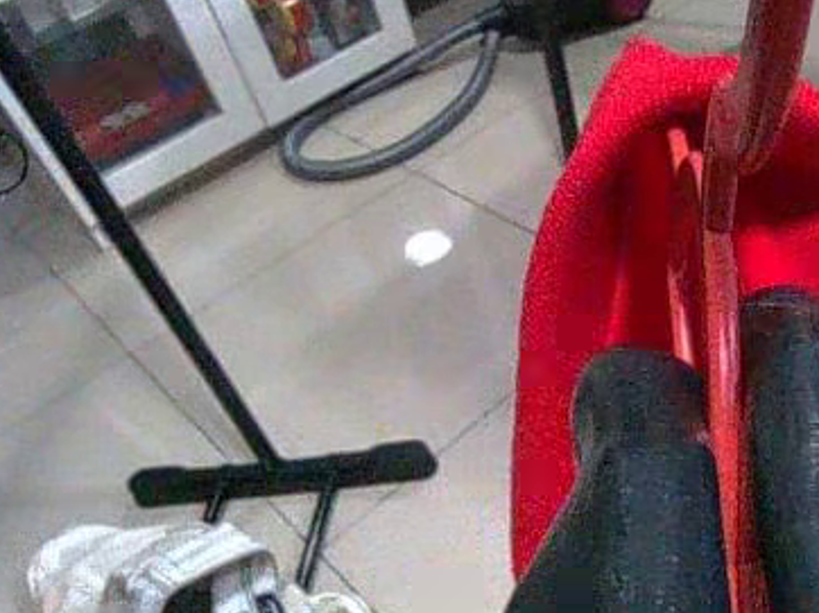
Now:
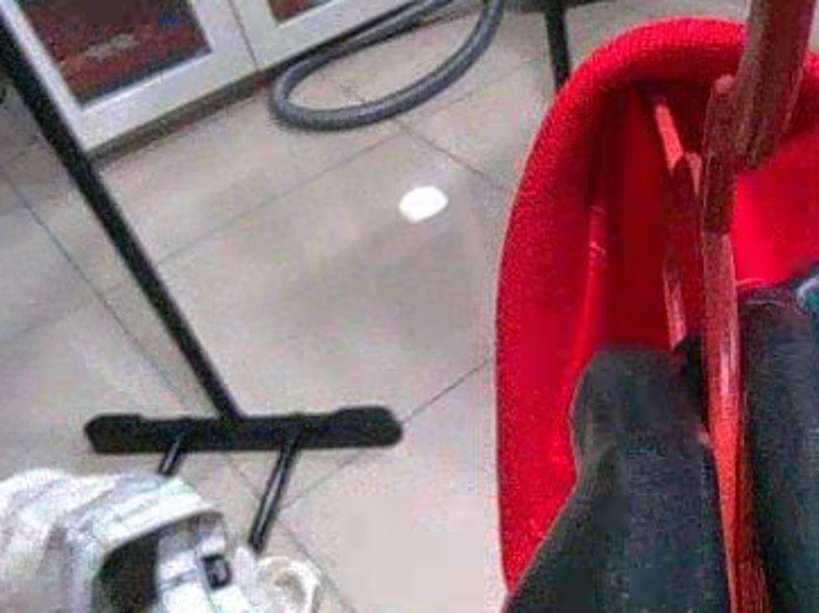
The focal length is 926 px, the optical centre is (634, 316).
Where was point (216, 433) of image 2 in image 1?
[256, 478]
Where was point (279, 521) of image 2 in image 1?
[324, 559]
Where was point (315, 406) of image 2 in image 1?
[350, 444]
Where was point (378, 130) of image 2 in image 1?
[387, 176]
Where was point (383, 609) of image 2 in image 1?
out of view
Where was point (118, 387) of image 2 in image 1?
[158, 441]
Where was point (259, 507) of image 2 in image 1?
[304, 546]
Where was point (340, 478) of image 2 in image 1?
[380, 513]
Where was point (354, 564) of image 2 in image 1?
[400, 594]
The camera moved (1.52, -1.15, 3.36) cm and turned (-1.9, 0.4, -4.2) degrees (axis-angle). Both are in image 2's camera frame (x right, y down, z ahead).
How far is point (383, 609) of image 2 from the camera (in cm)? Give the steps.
Same point in image 1: out of view, so can't triangulate
Depth by eye ~ 92.0 cm
